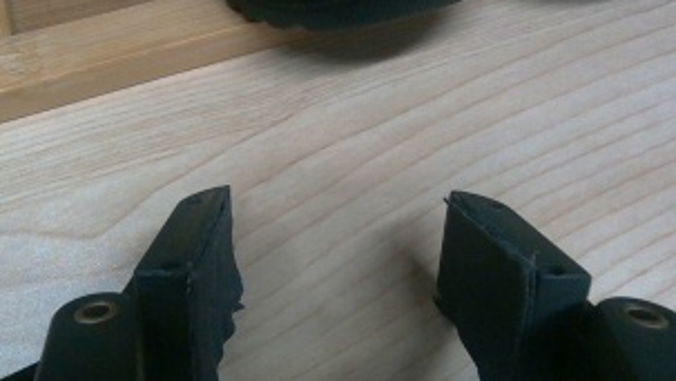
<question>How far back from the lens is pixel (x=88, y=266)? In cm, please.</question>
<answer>10.4 centimetres.</answer>
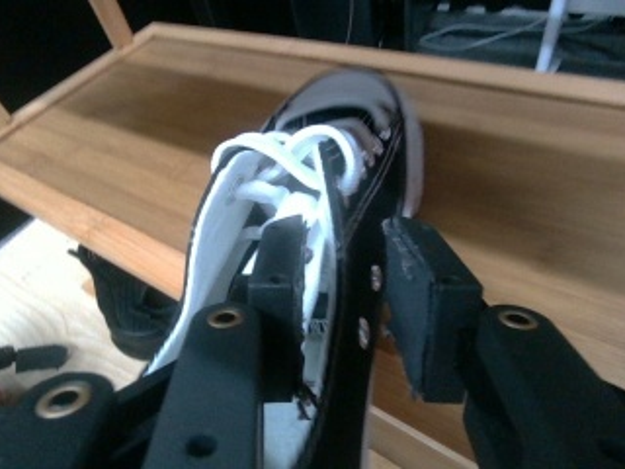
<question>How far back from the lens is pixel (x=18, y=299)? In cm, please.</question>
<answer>47.5 centimetres.</answer>
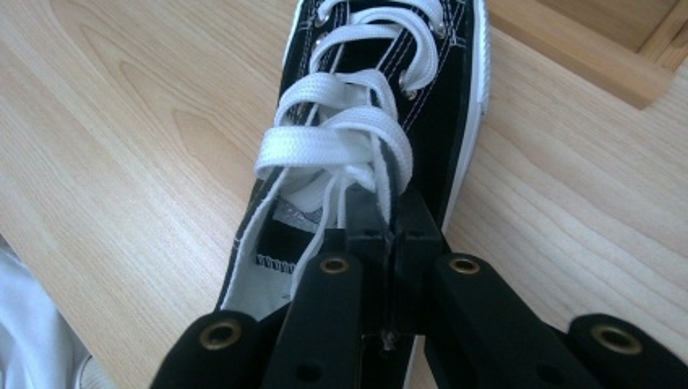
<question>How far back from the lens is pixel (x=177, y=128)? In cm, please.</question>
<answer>22.1 centimetres.</answer>
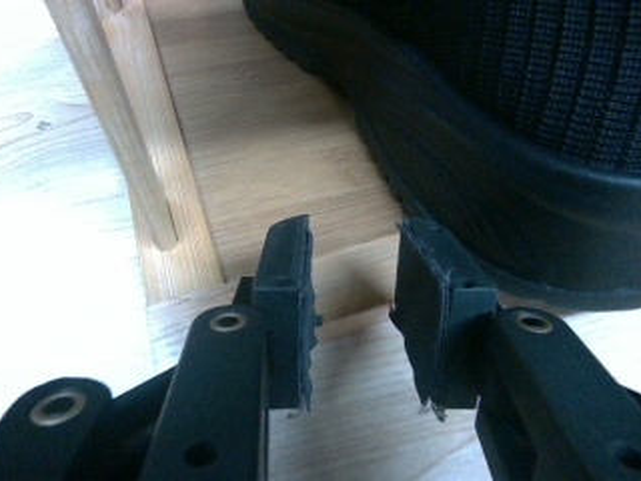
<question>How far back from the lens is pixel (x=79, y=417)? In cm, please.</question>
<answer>5.5 centimetres.</answer>
